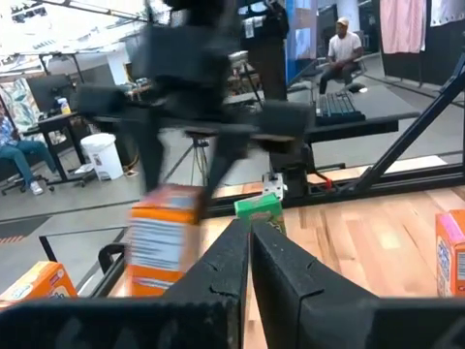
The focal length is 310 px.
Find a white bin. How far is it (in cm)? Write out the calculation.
Location: (97, 143)
Endpoints: (90, 159), (117, 153)
Apparent size = sqrt((117 - 90)^2 + (159 - 153)^2) = 28 px
Physical size: about 37.5 cm
Distance from the camera = focal length * physical size / apparent size = 310 * 37.5 / 28 = 415.2 cm
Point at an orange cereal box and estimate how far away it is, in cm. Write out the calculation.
Location: (166, 236)
Endpoints: (130, 240), (201, 240)
Apparent size = 201 - 130 = 71 px
Physical size: about 5.3 cm
Distance from the camera = focal length * physical size / apparent size = 310 * 5.3 / 71 = 23.1 cm
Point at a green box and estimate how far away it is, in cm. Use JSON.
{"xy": [259, 207], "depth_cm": 51.2}
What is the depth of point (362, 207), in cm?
65.4
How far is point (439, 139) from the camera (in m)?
2.90
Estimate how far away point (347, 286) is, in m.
0.06
